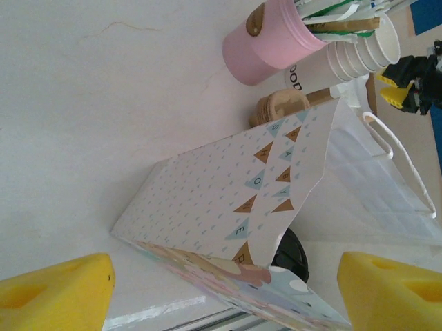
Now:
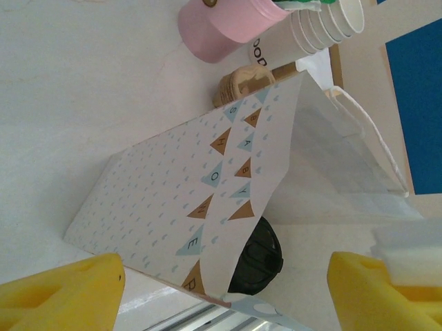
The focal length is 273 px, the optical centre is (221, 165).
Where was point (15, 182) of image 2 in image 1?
[77, 179]
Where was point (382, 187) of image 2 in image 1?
[409, 207]
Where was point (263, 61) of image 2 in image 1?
[298, 86]
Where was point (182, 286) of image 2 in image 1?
[232, 260]
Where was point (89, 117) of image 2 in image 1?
[141, 128]
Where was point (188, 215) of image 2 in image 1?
[234, 210]
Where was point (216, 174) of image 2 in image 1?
[259, 179]
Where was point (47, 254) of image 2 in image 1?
[96, 245]
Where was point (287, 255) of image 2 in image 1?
[313, 271]
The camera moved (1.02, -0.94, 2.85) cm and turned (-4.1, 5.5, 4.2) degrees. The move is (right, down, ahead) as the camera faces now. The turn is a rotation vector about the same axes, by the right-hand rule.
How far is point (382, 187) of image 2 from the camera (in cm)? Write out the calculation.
Same point in image 1: (409, 207)
Lens distortion: small
With the camera's turn undone = (409, 207) rotated by (4.1, -5.5, -4.2) degrees = (373, 173)
Parallax in y = 173 - 187 = -14 px
Pixels from centre = 173 - 165 = 8 px
Depth = (focal length * move down - pixels from centre * move ahead) / parallax = (273 * (-0.94) - 8 * 2.85) / (-14) = (-256.62 - 22.8) / (-14) = -279.42 / (-14) = 20.0 cm
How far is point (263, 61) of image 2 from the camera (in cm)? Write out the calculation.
Same point in image 1: (298, 86)
Lens distortion: small
With the camera's turn undone = (298, 86) rotated by (4.1, -5.5, -4.2) degrees = (265, 62)
Parallax in x = 265 - 263 = 2 px, too small to triangulate
Depth by eye ≈ 52.2 cm
